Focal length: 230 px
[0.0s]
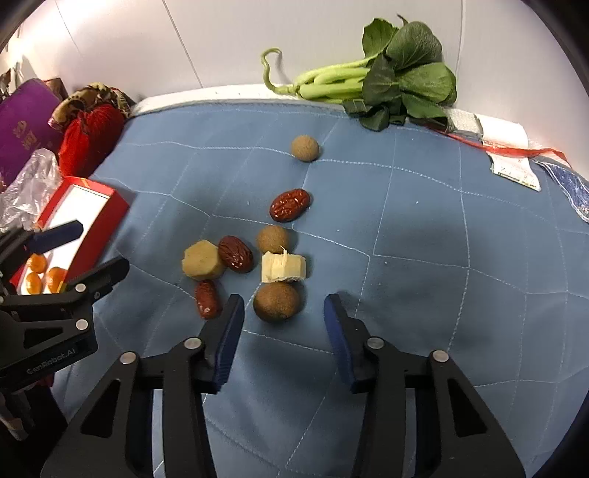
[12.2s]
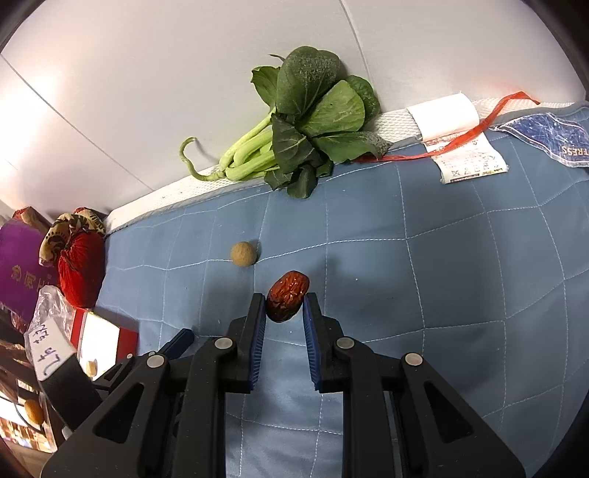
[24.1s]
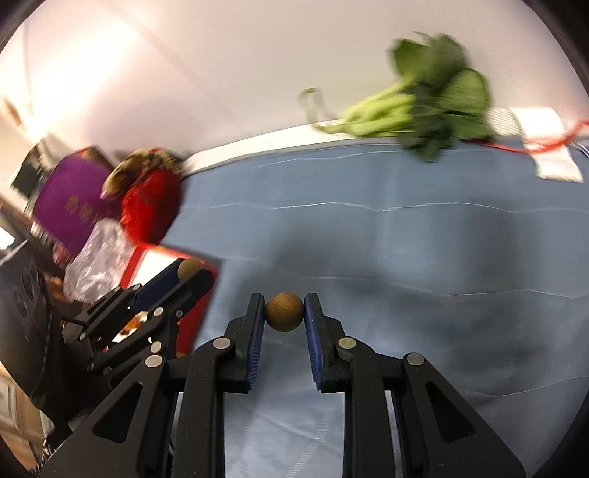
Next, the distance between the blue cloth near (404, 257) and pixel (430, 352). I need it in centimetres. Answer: Somewhere around 7.8 cm.
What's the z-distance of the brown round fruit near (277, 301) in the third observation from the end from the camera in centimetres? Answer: I'd say 12.5 cm.
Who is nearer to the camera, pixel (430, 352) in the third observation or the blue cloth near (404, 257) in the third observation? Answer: pixel (430, 352) in the third observation
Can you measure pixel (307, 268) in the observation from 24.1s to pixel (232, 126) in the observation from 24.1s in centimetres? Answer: Roughly 31.2 cm in a straight line.
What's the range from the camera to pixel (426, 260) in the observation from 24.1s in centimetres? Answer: Pixel (426, 260) in the observation from 24.1s sits about 15.1 cm away.
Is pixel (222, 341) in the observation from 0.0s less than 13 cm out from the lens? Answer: yes
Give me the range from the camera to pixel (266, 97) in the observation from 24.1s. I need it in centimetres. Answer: 29.1 cm or so.
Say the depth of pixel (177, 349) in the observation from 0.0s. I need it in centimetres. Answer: 6.9 cm or so.
